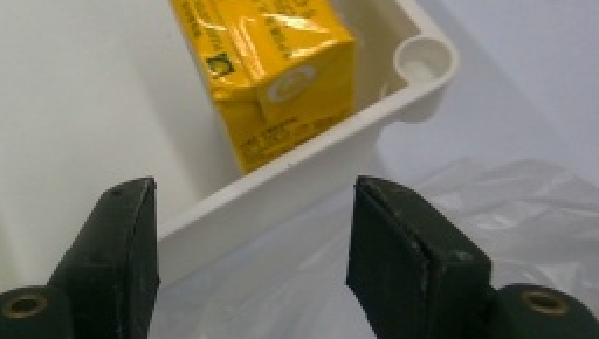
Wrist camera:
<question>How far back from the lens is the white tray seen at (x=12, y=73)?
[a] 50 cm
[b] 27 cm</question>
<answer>b</answer>
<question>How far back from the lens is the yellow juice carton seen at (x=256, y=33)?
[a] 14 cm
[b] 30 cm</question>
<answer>a</answer>
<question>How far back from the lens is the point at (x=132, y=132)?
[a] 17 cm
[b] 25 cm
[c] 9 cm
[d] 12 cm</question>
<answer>b</answer>
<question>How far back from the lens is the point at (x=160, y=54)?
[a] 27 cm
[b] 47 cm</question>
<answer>a</answer>
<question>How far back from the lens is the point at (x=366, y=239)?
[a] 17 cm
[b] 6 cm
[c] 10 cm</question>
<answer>c</answer>
